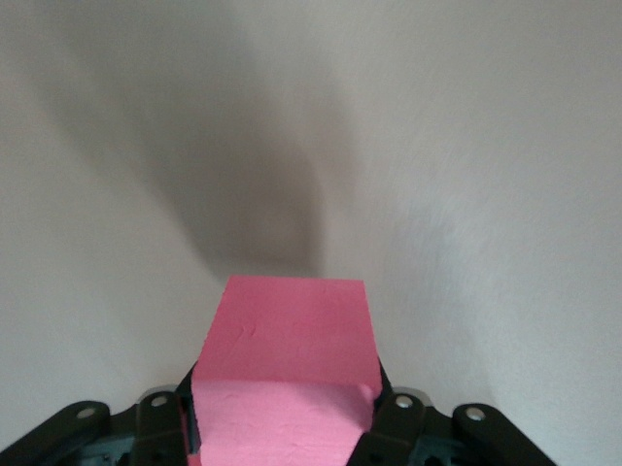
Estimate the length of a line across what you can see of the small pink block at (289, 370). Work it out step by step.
Real size: about 5.6 cm
Edge pixels: (193, 370), (379, 370)
Apparent size = 379 - 193 = 186 px
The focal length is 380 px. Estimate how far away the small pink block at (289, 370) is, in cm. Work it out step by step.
Distance from the camera = focal length * real size / apparent size = 380 * 5.6 / 186 = 11.4 cm
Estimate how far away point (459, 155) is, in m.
0.19
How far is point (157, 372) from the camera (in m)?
0.27
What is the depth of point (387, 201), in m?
0.20
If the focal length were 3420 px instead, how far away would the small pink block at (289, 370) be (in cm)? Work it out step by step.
Distance from the camera = focal length * real size / apparent size = 3420 * 5.6 / 186 = 103.0 cm
